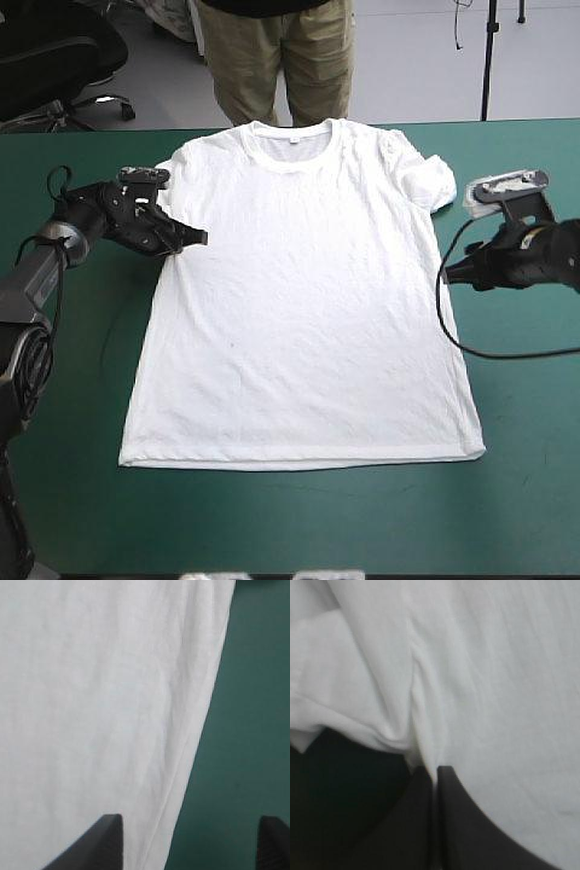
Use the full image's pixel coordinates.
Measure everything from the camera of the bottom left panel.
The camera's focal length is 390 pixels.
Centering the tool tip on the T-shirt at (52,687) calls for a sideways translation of 9.8 centimetres to the left.
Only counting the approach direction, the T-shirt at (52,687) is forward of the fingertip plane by 17.7 centimetres.
